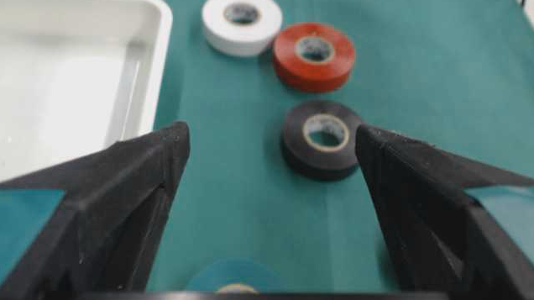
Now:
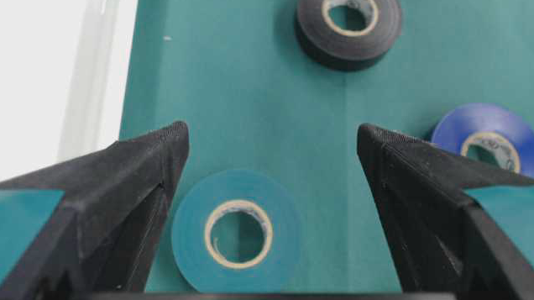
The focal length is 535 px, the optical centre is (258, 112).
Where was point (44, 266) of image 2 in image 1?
on the gripper
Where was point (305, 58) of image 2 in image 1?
[290, 171]
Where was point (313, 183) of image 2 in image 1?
[302, 274]
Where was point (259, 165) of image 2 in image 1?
[253, 259]
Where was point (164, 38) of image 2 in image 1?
hidden
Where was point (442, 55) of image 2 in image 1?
hidden
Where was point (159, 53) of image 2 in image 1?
hidden
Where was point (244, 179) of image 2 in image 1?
[241, 267]
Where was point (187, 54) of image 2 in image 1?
[192, 169]
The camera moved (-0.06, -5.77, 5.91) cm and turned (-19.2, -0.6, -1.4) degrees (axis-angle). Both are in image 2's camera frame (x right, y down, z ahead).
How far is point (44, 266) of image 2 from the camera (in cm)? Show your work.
Same point in image 1: it moves with the camera, so can't triangulate
Estimated depth ≈ 8.2 cm
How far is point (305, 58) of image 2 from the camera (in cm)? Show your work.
Same point in image 1: (290, 171)
Lens distortion: small
Without the rotation = (290, 171) rotated by (19.2, 0.6, 1.4) degrees = (297, -10)
Disparity in y = -10 - 58 = -68 px
Pixels from centre = -10 - 112 = -122 px
Depth = (focal length * move down - pixels from centre * move ahead) / disparity = (535 * (-5.77) - (-122) * 5.91) / (-68) = (-3086.95 - (-721.02)) / (-68) = -2365.93 / (-68) = 34.8 cm
